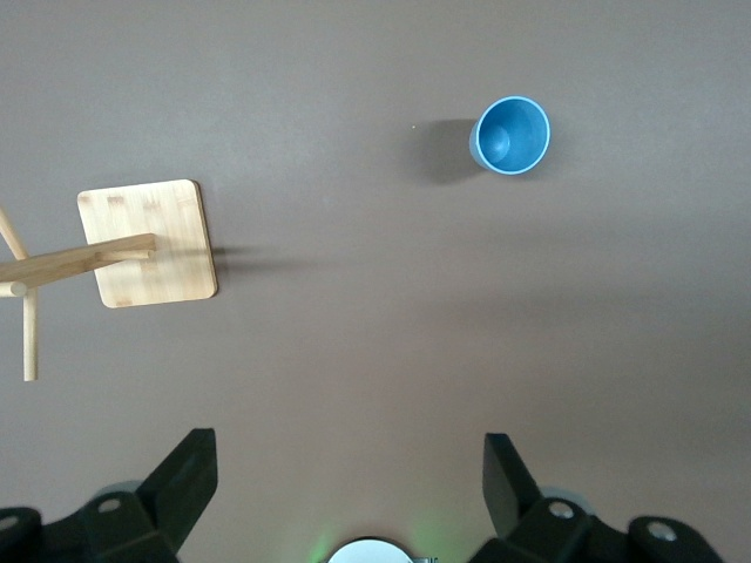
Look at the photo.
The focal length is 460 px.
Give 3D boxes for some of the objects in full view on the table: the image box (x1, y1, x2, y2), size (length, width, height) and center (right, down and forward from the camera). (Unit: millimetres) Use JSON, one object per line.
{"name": "blue cup", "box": [469, 96, 550, 175], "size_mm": [84, 76, 96], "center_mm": [148, -170, 536]}

